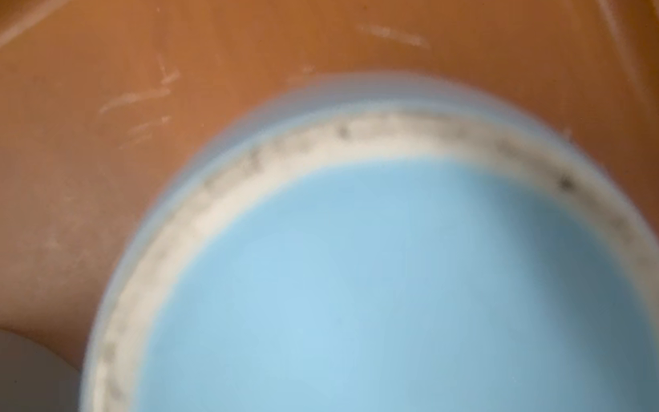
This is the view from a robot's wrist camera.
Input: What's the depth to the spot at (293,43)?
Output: Roughly 151 mm
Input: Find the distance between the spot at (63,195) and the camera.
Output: Roughly 155 mm
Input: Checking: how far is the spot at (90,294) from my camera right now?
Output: Roughly 155 mm
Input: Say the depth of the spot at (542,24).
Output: Roughly 148 mm
